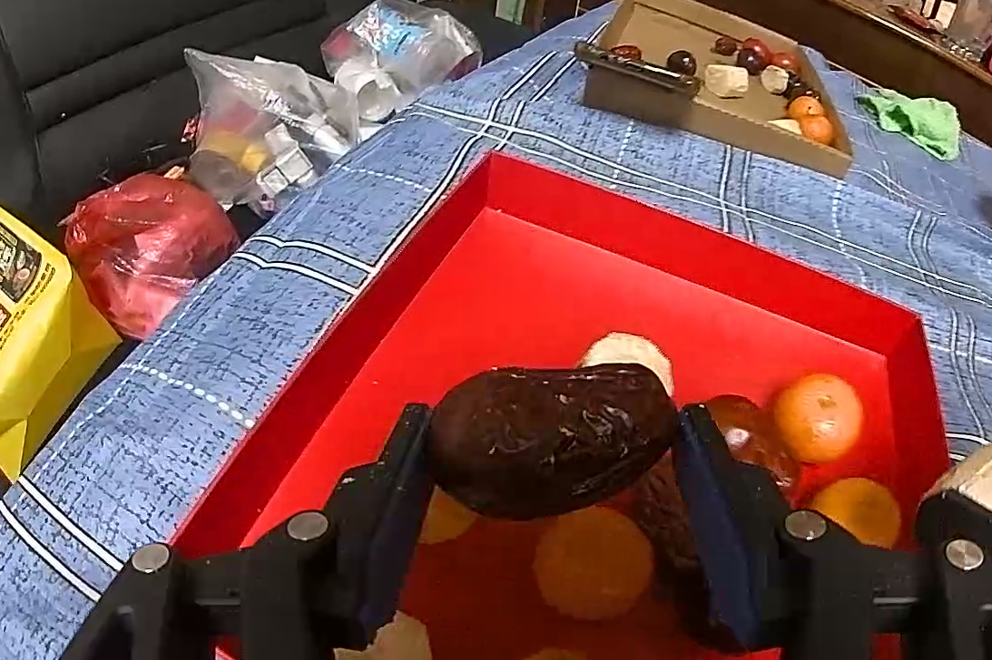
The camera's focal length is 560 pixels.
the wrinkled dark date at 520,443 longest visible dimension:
5 cm
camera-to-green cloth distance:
53 cm
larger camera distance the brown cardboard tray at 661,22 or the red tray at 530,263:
The brown cardboard tray
